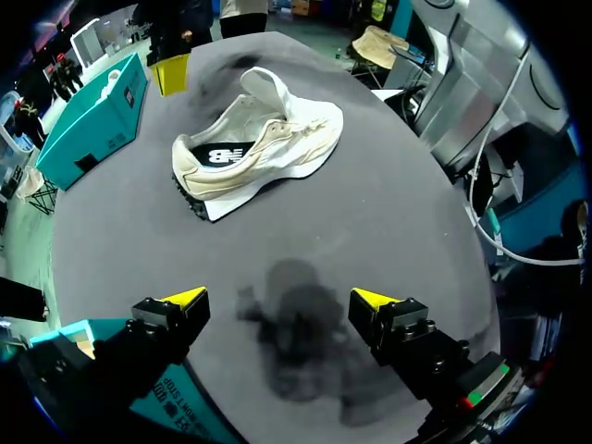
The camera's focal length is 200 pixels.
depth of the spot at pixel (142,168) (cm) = 29.3
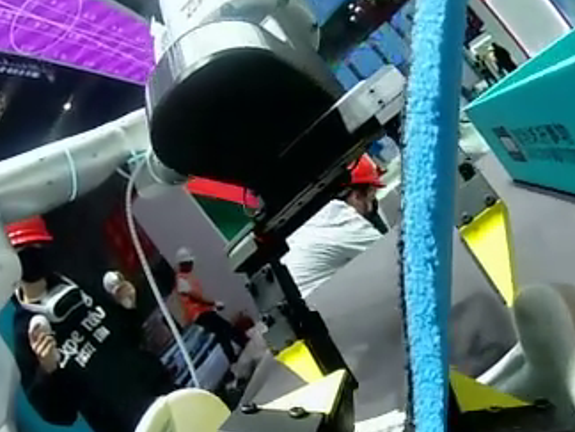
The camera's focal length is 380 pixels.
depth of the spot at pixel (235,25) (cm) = 14.0
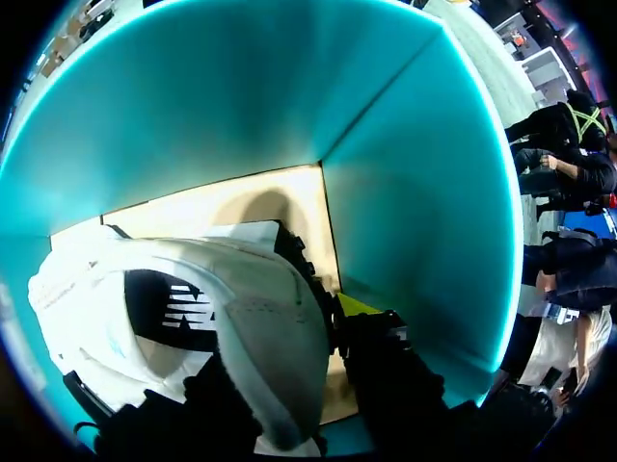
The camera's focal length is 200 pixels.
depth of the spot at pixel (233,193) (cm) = 14.2
